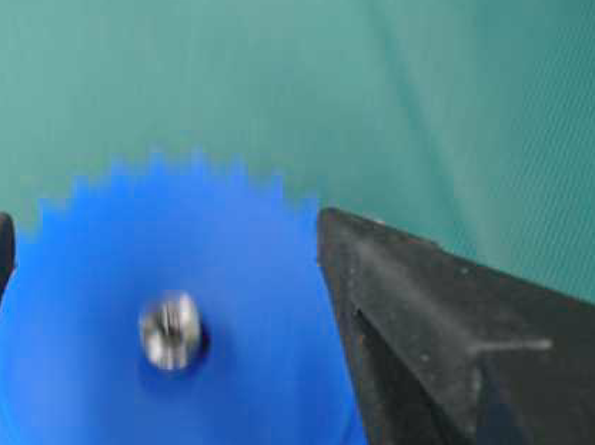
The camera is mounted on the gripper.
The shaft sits sixteen centimetres from the camera.
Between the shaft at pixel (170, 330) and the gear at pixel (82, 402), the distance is two centimetres.
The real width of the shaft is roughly one centimetre.
